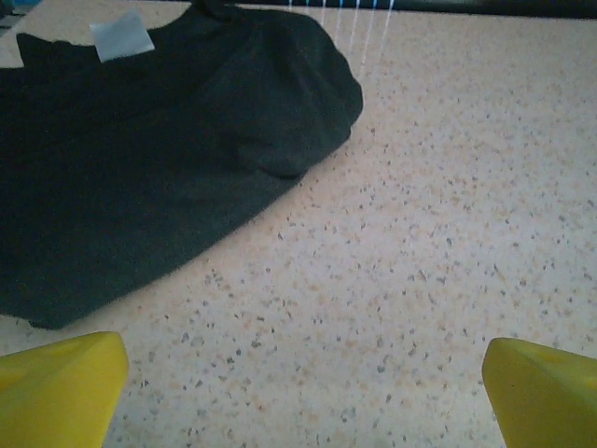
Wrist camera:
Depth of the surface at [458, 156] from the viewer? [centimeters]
23.6
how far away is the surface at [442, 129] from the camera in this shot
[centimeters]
25.3
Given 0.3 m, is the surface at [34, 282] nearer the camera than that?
yep
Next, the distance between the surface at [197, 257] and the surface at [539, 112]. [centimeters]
27.1
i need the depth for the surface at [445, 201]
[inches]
8.3
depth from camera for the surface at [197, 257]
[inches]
7.1
